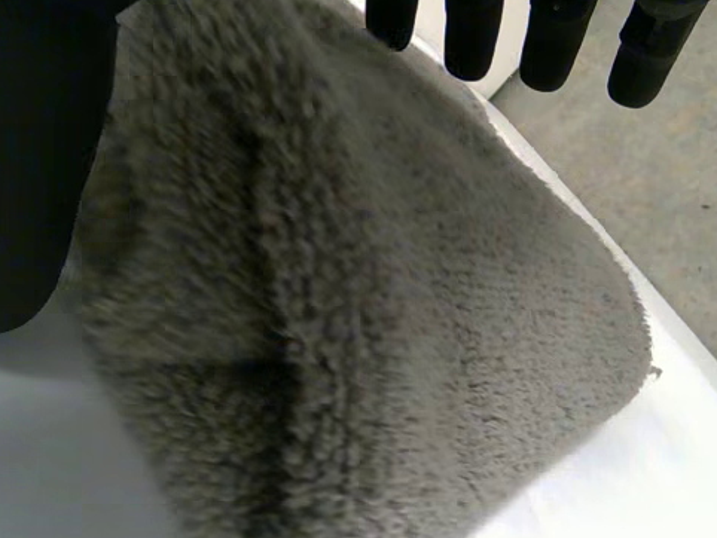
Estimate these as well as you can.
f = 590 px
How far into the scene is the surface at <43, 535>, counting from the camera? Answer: 98 mm.
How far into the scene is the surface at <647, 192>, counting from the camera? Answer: 717 mm.
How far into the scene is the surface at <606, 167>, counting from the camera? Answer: 764 mm.
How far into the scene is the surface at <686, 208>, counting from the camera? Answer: 679 mm.
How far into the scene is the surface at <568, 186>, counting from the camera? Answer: 797 mm.
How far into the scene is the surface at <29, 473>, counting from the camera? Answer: 104 mm.
